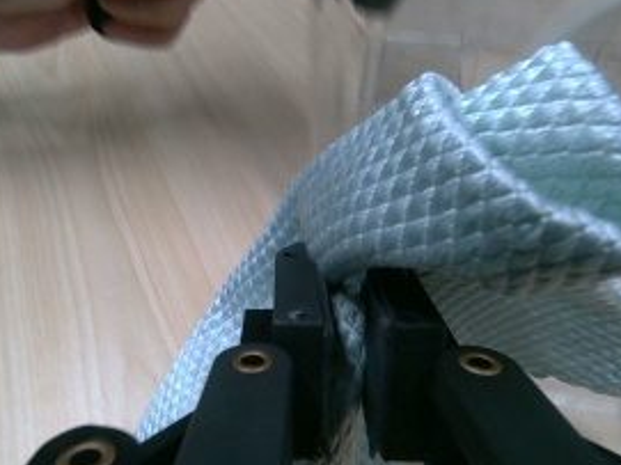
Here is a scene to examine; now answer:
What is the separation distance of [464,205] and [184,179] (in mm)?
184

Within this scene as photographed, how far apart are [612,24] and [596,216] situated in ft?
1.086

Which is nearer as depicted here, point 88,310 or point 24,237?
point 88,310

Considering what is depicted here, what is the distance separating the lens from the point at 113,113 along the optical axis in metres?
0.271

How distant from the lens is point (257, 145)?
25.2 cm

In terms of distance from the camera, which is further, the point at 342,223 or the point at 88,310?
the point at 88,310

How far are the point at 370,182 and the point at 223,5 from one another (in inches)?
12.70

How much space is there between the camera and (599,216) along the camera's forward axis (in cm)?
7.2

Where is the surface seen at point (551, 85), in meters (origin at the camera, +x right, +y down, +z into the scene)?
(0.036, -0.022, 0.076)

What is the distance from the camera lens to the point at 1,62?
31.0 cm

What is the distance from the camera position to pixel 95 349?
6.89 inches

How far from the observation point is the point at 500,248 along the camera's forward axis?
7.0cm

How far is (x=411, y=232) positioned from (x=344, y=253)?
0.015m

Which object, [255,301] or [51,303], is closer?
[255,301]

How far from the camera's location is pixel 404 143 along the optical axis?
0.079 metres

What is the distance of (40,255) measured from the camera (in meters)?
0.204

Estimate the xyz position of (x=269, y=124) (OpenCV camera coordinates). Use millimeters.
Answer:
(-22, -57, 263)

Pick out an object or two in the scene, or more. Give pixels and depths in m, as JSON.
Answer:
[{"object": "cloth", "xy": [509, 188], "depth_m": 0.068}]
